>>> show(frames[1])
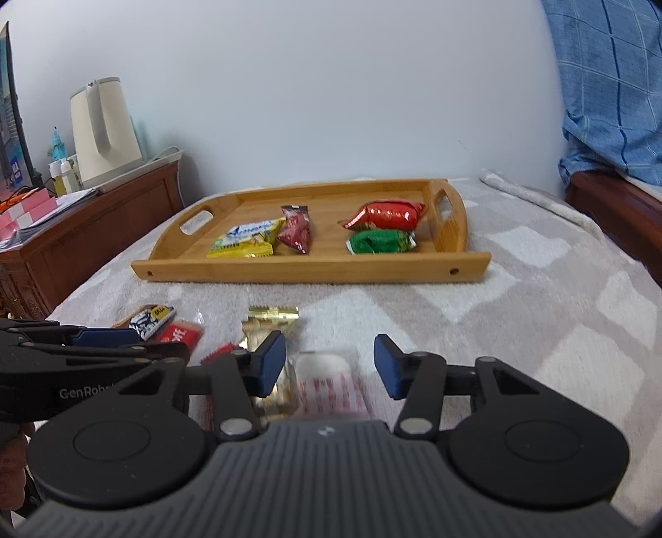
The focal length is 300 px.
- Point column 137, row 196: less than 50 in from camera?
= Yes
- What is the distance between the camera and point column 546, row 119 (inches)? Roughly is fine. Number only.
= 20
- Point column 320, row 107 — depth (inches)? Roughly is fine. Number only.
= 25
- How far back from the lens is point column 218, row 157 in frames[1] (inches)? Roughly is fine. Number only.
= 29
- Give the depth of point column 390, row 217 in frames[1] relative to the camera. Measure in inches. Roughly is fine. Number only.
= 12
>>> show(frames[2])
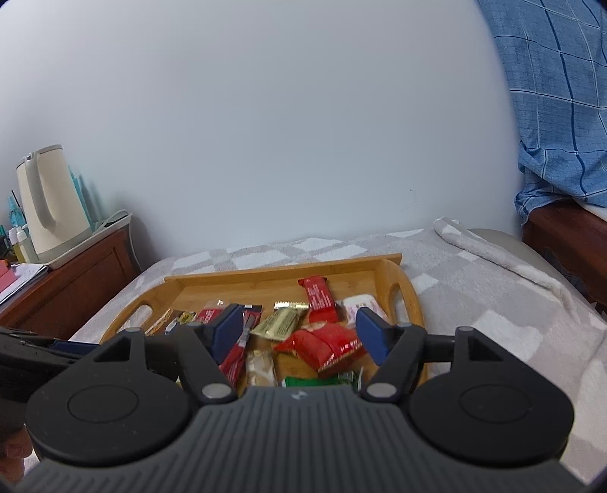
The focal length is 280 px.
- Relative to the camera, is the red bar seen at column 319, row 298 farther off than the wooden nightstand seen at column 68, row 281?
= No
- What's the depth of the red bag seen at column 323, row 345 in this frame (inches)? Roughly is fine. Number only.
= 8
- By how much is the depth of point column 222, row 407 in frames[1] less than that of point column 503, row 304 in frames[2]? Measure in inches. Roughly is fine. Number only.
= 8
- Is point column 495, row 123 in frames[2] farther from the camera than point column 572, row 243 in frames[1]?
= Yes
